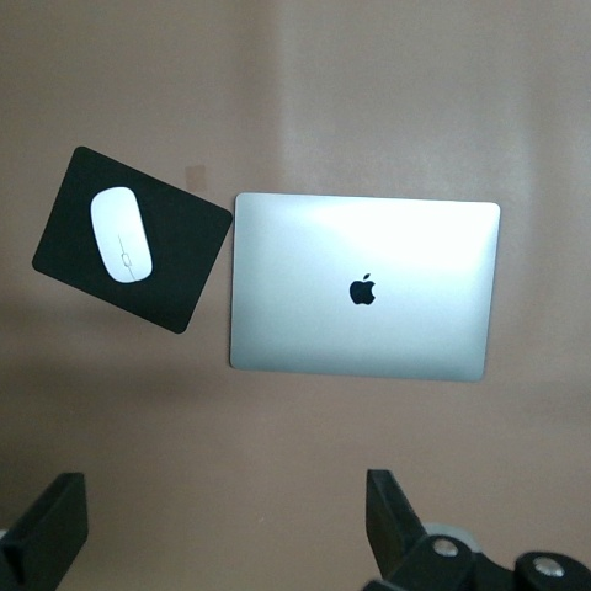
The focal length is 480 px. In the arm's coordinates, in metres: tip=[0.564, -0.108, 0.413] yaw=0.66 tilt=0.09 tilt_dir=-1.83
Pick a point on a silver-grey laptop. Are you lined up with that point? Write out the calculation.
Silver-grey laptop: at (365, 287)
Spot straight below the gripper: (274, 304)
Gap right in the picture ≈ 0.107 m
Gap up in the picture ≈ 0.018 m
Picture right, in the arm's axes = (cos(yaw), sin(yaw)) = (cos(0.66), sin(0.66)) = (0.790, 0.613)
Picture up, in the arm's axes = (-sin(yaw), cos(yaw)) = (-0.613, 0.790)
Move = gap right × picture right + gap up × picture up = 0.107 × (0.790, 0.613) + 0.018 × (-0.613, 0.790) = (0.073, 0.080) m
Goal = tip + move = (0.564, -0.108) + (0.073, 0.080) = (0.637, -0.028) m
Distance to move = √(0.073² + 0.080²) = 0.108 m
Lined up (within 0.02 m)? 0.108 ≥ 0.02, so no
